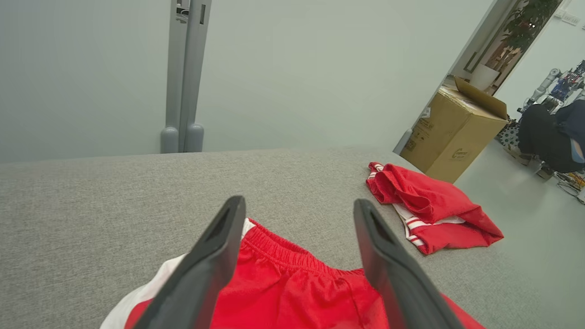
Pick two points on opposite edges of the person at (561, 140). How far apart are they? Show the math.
Physical size ~ 45.0 cm
Edges: (561, 173), (563, 107)
Size in pixels = sqrt((563 - 561)**2 + (173 - 107)**2) = 66 px
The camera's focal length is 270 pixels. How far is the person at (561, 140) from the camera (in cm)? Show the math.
Depth = focal length * physical size / size in pixels = 270 * 45.0 / 66 = 184.1 cm
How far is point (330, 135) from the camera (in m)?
0.851
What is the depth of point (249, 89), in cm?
62.6
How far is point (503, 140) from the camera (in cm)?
218.1
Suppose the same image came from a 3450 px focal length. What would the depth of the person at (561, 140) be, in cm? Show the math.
Depth = focal length * physical size / size in pixels = 3450 * 45.0 / 66 = 2352.3 cm
